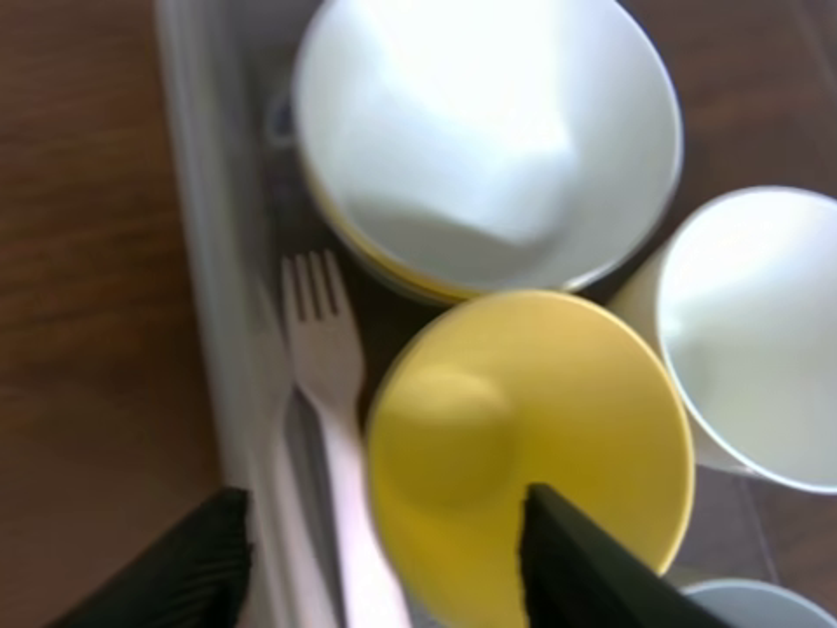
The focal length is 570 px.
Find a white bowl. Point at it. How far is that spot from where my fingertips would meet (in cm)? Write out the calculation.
Where the fingertips would meet: at (366, 515), depth: about 9.5 cm
White bowl: at (490, 121), depth: about 22.0 cm
Forward = object depth - fingertip depth = 22.0 - 9.5 = 12.5 cm
Right of the fingertips: about 4.7 cm
Down from the fingertips: about -10.9 cm
Straight-line distance = sqrt(forward^2 + right^2 + down^2) = sqrt(12.5^2 + 4.7^2 + (-10.9)^2) = 17.2 cm
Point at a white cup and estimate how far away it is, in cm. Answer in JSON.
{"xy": [773, 304], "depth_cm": 17.7}
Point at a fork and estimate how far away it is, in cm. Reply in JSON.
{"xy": [326, 356], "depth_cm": 21.6}
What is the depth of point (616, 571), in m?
0.064
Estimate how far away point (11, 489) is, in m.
0.196
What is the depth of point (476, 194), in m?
0.222
